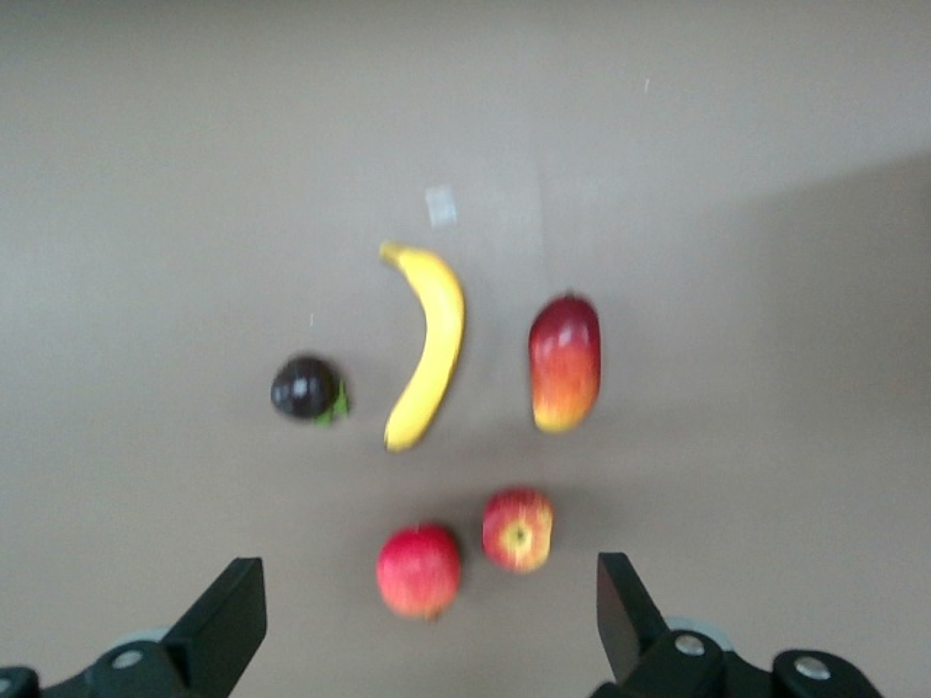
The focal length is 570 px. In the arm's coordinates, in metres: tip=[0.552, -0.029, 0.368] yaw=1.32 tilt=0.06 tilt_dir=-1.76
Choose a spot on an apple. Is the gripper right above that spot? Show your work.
Apple: pixel (518, 512)
Where the gripper would land: (484, 384)
Gap right in the image ≈ 0.030 m
Gap up in the image ≈ -0.102 m
Image right, in the arm's axes = (cos(yaw), sin(yaw)) = (cos(1.32), sin(1.32)) = (0.248, 0.969)
Image up, in the arm's axes = (-sin(yaw), cos(yaw)) = (-0.969, 0.248)
Move = gap right · image right + gap up · image up = 0.030 · (0.248, 0.969) + (-0.102) · (-0.969, 0.248) = (0.106, 0.004) m
New position = tip + move = (0.552, -0.029) + (0.106, 0.004) = (0.658, -0.025) m
Length of the move = √(0.106² + 0.004²) = 0.106 m
Lined up (within 0.02 m)? 0.106 ≥ 0.02, so no
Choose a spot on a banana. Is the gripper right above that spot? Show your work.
Banana: pixel (434, 282)
Where the gripper would land: (484, 384)
Gap right in the image ≈ -0.042 m
Gap up in the image ≈ 0.096 m
Image right, in the arm's axes = (cos(yaw), sin(yaw)) = (cos(1.32), sin(1.32)) = (0.248, 0.969)
Image up, in the arm's axes = (-sin(yaw), cos(yaw)) = (-0.969, 0.248)
Move = gap right · image right + gap up · image up = -0.042 · (0.248, 0.969) + 0.096 · (-0.969, 0.248) = (-0.103, -0.017) m
New position = tip + move = (0.552, -0.029) + (-0.103, -0.017) = (0.449, -0.046) m
Length of the move = √((-0.103)² + (-0.017)²) = 0.104 m
Lined up (within 0.02 m)? 0.104 ≥ 0.02, so no
